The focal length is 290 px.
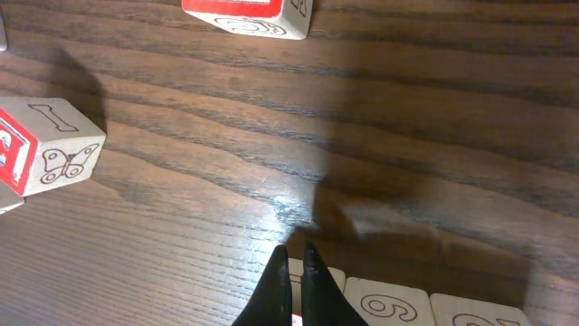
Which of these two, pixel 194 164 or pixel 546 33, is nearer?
pixel 546 33

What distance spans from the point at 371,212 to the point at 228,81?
7.3cm

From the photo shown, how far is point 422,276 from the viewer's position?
0.11 metres

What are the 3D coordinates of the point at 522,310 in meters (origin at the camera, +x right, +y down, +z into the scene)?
(0.080, 0.050, 0.098)

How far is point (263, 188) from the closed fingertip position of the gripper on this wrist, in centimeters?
3.5

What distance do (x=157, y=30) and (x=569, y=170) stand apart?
15.1 cm

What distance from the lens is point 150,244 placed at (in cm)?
14.2

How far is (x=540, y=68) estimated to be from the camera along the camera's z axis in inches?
3.31

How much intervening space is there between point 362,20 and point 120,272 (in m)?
0.16

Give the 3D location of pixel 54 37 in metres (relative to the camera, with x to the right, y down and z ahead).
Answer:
(-0.107, -0.057, 0.134)

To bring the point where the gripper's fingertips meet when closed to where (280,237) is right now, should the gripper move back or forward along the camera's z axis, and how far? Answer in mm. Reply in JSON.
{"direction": "forward", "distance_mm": 26}

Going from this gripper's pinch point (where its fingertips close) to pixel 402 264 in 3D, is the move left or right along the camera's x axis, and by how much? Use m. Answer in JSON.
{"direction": "right", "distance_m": 0.043}

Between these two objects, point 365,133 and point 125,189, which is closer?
point 365,133

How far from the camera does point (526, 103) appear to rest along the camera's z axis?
8.7 cm

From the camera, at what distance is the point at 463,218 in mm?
98

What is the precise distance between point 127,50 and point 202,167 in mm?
59

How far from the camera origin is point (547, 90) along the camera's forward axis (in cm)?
8.5

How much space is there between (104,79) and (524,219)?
172 mm

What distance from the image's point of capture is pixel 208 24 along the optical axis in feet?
0.37

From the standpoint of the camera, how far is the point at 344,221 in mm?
111

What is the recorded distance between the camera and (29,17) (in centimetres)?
13.6

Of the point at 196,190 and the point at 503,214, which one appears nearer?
the point at 503,214

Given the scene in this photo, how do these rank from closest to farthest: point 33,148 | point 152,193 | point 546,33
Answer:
point 546,33 < point 33,148 < point 152,193

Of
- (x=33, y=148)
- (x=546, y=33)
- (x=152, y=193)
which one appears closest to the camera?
(x=546, y=33)

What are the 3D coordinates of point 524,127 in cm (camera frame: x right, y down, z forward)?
(7.2, -1.0, 8.8)

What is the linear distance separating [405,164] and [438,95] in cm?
2.4

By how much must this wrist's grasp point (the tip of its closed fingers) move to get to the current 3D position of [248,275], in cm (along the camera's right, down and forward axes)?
(-1.7, 1.5, 3.4)
